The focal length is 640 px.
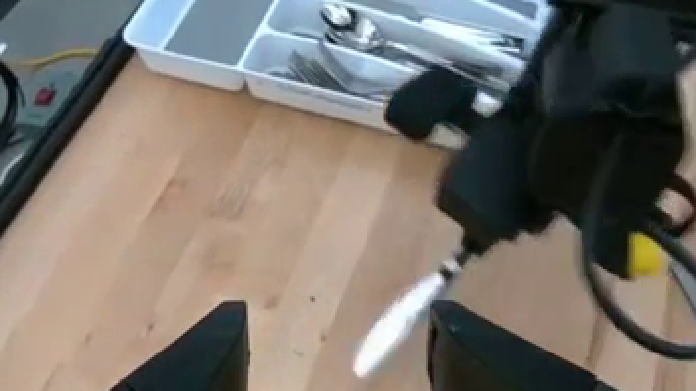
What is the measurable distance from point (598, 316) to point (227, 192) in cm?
32.0

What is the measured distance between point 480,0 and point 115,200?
0.409 meters

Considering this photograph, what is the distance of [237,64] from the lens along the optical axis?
59.0cm

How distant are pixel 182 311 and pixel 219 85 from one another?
233mm

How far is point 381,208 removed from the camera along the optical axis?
561 mm

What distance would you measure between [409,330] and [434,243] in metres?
0.084

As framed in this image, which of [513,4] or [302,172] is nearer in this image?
[302,172]

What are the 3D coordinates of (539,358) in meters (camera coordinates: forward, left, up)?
(0.085, -0.025, -0.021)

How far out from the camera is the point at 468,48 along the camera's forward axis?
635 millimetres

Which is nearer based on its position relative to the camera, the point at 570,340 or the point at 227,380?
the point at 227,380

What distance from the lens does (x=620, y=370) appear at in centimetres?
48.7

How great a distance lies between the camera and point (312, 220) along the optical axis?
0.553m

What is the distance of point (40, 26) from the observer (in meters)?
1.888

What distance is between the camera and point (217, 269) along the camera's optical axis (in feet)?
1.717

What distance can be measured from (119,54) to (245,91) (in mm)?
139

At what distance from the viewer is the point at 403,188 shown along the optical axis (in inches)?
22.52

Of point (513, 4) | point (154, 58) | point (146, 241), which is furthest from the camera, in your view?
point (513, 4)

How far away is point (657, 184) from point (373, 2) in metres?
0.448

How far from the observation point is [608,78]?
265mm

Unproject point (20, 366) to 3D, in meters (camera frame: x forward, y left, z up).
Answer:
(0.471, 0.258, -0.134)

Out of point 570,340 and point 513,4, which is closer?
point 570,340

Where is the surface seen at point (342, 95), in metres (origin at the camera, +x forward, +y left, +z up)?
(0.570, 0.007, 0.087)

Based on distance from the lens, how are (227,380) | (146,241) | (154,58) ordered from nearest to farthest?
(227,380) < (146,241) < (154,58)
